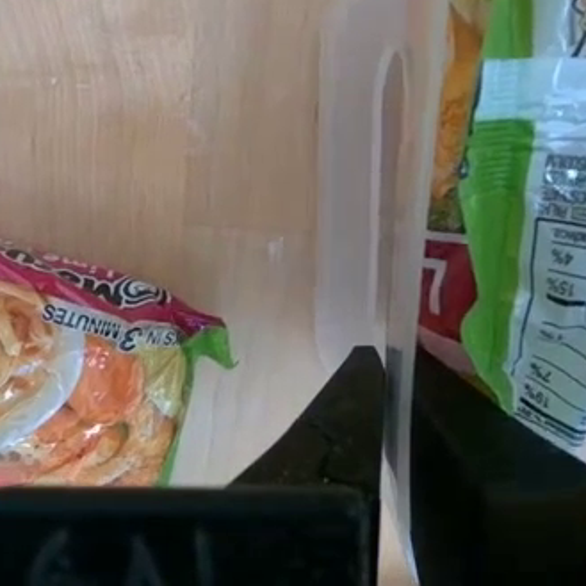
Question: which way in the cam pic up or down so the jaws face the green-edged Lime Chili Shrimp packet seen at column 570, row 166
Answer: Up

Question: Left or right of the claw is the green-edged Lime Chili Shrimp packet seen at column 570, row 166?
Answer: Right

